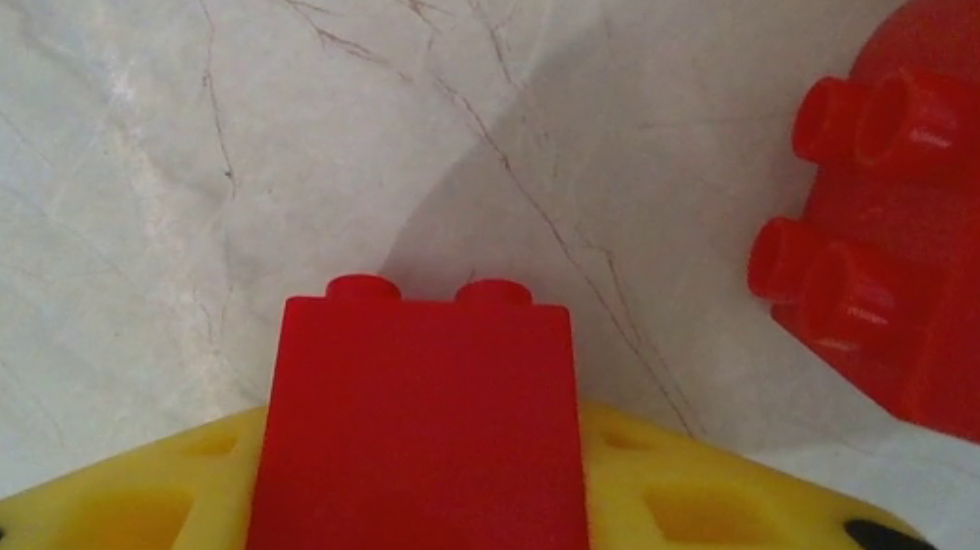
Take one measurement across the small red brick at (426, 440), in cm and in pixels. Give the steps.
Actual size ≈ 3.0 cm
Endpoints: (263, 440), (579, 440)
Size in the image = 579 − 263 = 316 px
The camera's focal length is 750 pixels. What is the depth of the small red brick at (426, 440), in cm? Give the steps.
Depth = focal length × actual size ÷ size in the image = 750 × 3.0 ÷ 316 = 7.1 cm
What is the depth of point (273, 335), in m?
0.099
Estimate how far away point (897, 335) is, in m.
0.059
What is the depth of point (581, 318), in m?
0.093
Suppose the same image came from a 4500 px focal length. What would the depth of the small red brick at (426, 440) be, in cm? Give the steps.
Depth = focal length × actual size ÷ size in the image = 4500 × 3.0 ÷ 316 = 42.7 cm
